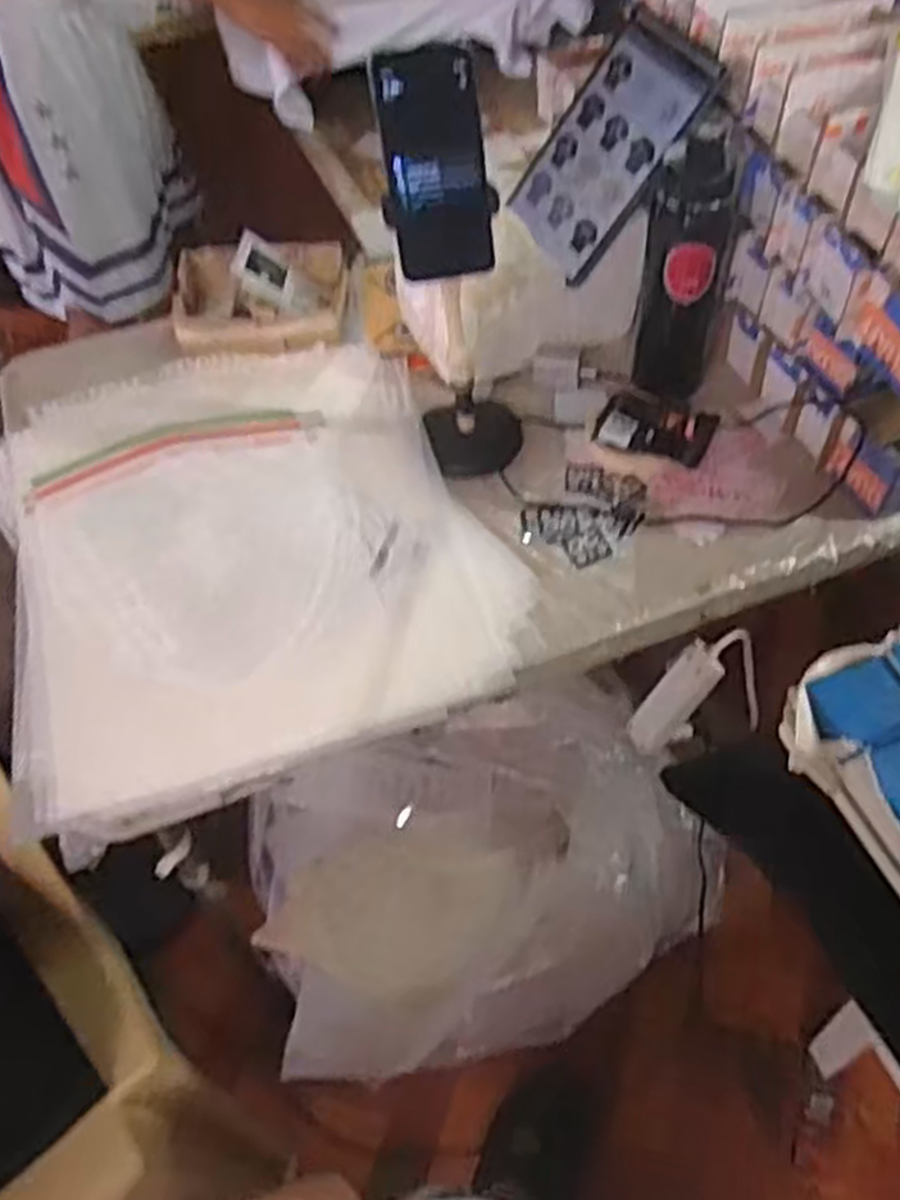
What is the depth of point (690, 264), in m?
0.92
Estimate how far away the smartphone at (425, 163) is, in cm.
73.5
